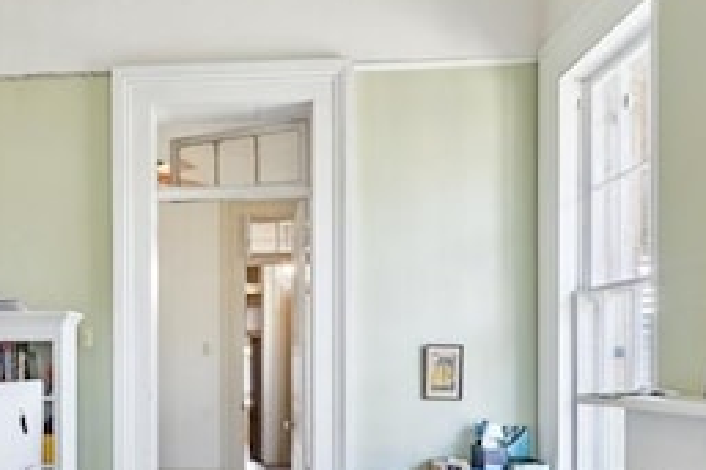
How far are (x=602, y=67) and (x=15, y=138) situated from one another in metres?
2.99

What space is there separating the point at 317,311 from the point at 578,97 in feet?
5.33

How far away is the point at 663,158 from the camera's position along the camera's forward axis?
3.10m

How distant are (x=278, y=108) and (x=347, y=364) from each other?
1.49 m

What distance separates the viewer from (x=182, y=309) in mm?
7264

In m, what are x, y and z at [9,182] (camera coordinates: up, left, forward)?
(0.32, 1.94, 4.14)

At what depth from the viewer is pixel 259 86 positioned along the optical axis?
4360 millimetres

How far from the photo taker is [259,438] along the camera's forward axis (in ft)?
31.8

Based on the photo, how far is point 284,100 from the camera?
441 cm

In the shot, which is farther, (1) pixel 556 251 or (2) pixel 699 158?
(1) pixel 556 251

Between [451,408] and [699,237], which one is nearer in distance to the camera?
[699,237]

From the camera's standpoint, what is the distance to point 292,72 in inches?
173

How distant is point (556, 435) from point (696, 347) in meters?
1.48

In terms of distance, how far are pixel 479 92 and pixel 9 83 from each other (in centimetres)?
258

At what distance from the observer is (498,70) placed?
4623 mm

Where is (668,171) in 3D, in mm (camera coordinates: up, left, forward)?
(179, -1029, 3064)

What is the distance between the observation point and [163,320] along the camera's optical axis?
23.8ft

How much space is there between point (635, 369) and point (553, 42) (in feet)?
5.74

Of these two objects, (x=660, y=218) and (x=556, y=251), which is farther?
(x=556, y=251)

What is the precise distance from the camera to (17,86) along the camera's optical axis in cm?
423

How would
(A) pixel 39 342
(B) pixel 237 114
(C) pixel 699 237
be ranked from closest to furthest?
(C) pixel 699 237 < (A) pixel 39 342 < (B) pixel 237 114

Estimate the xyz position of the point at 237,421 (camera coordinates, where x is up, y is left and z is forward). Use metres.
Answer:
(-1.80, 1.10, 7.22)

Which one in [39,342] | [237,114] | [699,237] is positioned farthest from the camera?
[237,114]
